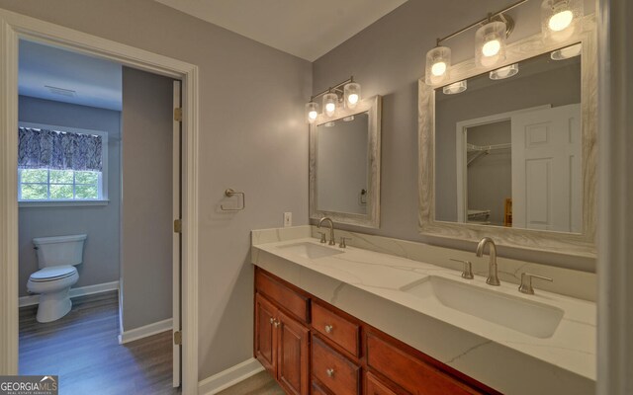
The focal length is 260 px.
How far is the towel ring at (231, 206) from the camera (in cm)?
184.5
